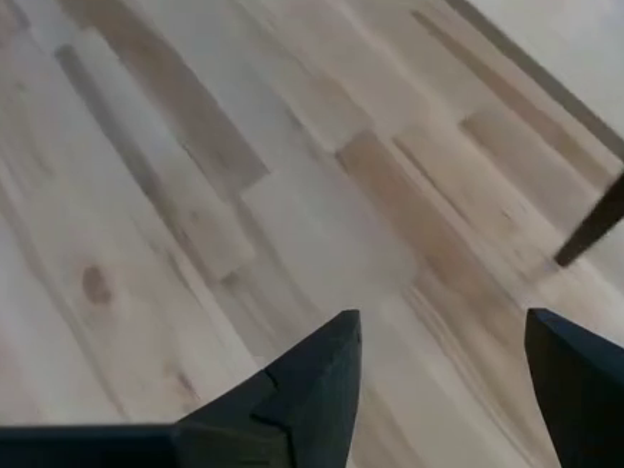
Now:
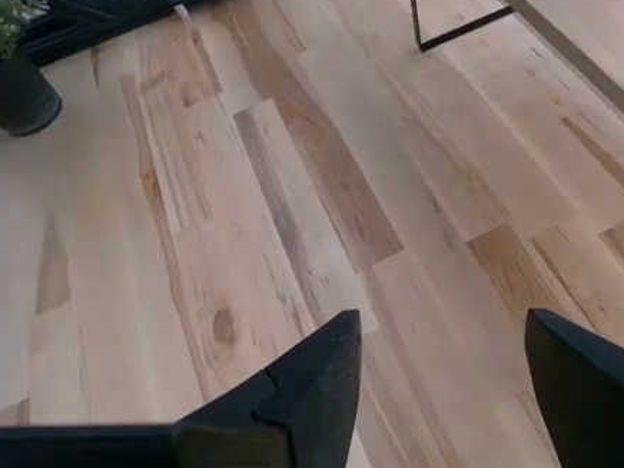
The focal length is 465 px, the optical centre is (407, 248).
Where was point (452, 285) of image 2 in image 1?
[324, 199]
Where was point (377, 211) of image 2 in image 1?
[235, 137]
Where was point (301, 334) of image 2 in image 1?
[180, 276]
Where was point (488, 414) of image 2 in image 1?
[374, 313]
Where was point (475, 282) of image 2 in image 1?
[345, 192]
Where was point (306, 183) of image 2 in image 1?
[155, 120]
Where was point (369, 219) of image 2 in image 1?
[229, 147]
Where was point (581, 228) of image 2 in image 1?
[440, 121]
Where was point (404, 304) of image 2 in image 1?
[278, 226]
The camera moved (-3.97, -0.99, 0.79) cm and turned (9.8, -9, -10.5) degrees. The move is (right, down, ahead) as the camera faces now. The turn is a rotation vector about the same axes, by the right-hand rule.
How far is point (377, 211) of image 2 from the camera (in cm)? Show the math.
Match in image 1: (235, 137)
Lens distortion: small
Corrected for the turn = (235, 137) rotated by (-9.8, 9, 10.5) degrees = (332, 200)
Parallax in x = 332 - 377 = -45 px
Pixels from centre = 332 - 407 = -75 px
Depth = (focal length * move right - pixels from centre * move ahead) / parallax = (465 * (-3.97) - (-75) * 0.79) / (-45) = (-1846.05 - (-59.25)) / (-45) = -1786.8 / (-45) = 39.7 cm
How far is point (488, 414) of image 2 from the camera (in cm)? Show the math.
Match in image 1: (374, 313)
Lens distortion: small
Corrected for the turn = (374, 313) rotated by (-9.8, 9, 10.5) degrees = (428, 396)
Parallax in x = 428 - 488 = -60 px
Pixels from centre = 428 - 407 = 21 px
Depth = (focal length * move right - pixels from centre * move ahead) / parallax = (465 * (-3.97) - 21 * 0.79) / (-60) = (-1846.05 - 16.59) / (-60) = -1862.64 / (-60) = 31.0 cm
